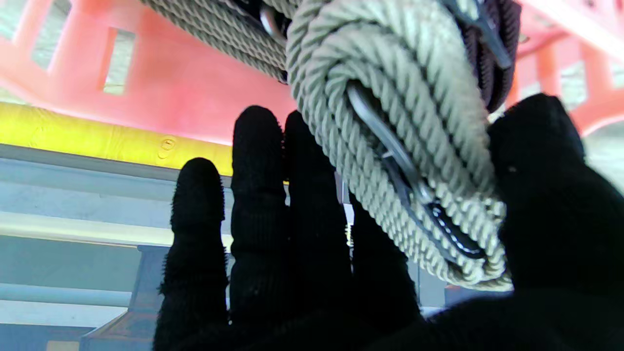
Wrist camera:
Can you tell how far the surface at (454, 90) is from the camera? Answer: Depth: 7.5 cm.
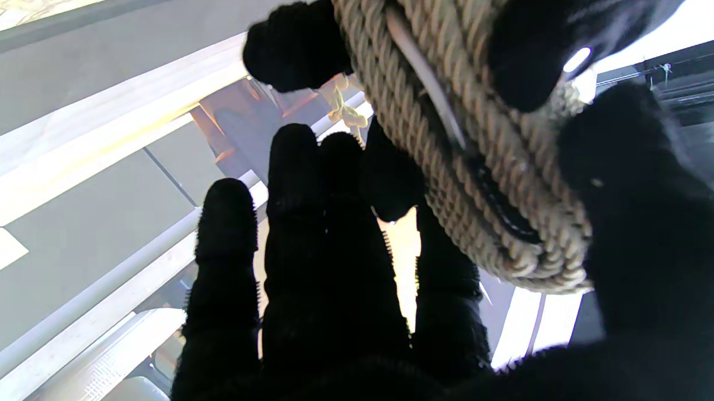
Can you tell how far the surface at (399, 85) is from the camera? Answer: Depth: 9.2 cm.
